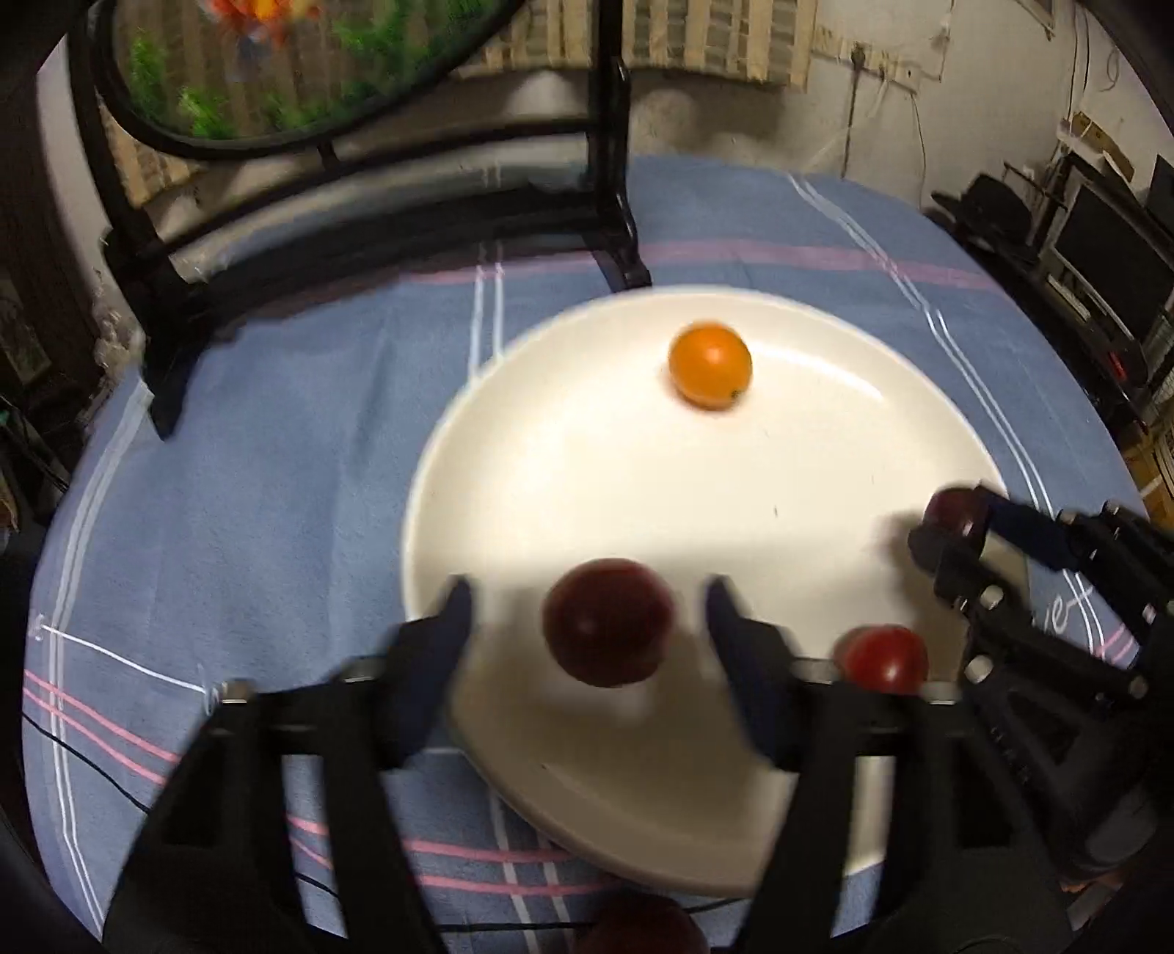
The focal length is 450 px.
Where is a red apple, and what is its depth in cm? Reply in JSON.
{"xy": [609, 614], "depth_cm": 11.5}
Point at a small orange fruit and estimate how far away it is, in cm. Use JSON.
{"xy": [711, 369], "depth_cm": 18.3}
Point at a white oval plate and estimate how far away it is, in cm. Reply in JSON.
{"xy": [572, 455], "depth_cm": 18.6}
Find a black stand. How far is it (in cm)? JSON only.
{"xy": [577, 207], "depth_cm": 25.5}
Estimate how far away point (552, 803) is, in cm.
9.7
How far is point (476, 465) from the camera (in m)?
0.166
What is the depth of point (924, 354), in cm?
22.6
